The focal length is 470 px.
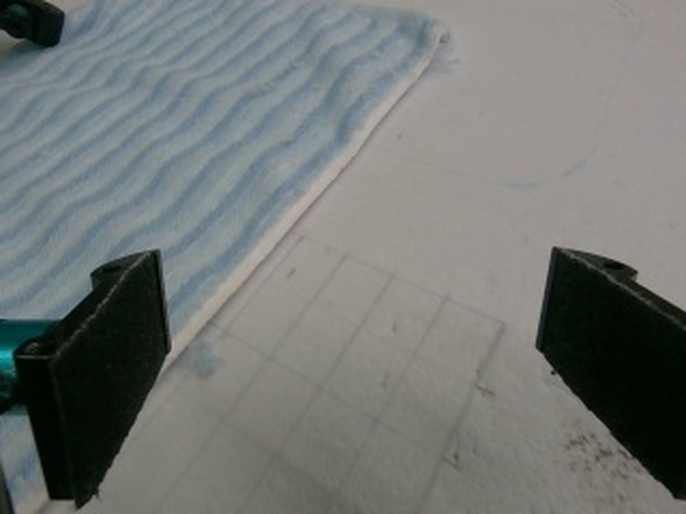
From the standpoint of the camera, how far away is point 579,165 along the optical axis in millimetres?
193

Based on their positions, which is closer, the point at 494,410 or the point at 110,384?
the point at 110,384

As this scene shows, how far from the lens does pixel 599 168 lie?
0.630ft

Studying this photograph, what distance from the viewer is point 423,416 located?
0.440ft

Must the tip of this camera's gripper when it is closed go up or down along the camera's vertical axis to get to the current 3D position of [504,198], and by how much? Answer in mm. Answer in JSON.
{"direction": "up", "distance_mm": 29}

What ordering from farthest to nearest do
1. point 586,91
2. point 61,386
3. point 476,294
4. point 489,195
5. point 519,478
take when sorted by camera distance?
point 586,91
point 489,195
point 476,294
point 519,478
point 61,386

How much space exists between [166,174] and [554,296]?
6.65 inches

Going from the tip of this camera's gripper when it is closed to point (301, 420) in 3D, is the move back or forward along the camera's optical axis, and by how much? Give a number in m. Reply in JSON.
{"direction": "forward", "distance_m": 0.022}

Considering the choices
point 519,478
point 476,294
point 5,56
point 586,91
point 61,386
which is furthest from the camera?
point 5,56

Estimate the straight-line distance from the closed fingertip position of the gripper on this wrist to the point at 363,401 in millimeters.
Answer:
44

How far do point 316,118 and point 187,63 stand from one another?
101 millimetres

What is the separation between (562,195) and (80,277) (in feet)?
0.613

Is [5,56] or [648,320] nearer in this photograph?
[648,320]

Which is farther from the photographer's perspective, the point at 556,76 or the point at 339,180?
the point at 556,76

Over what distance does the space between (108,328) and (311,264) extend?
0.100 metres

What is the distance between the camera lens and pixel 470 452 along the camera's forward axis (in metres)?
0.128

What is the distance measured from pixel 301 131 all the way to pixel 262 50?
0.084m

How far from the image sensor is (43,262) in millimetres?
176

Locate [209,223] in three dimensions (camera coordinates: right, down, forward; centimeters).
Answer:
(-5.4, -1.3, 18.4)

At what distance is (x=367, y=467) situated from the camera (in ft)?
0.413

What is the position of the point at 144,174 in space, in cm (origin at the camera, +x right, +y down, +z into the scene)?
(-9.1, -3.8, 20.6)

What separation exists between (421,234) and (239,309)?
7.2 centimetres

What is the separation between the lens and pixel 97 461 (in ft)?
0.226

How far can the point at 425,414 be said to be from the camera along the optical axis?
0.441 feet

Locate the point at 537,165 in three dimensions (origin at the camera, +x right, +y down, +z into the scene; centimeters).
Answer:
(7.8, -3.7, 19.5)

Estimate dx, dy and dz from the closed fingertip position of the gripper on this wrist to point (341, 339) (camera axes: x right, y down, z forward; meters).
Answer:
(0.000, 0.020, 0.038)

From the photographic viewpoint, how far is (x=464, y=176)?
0.634ft
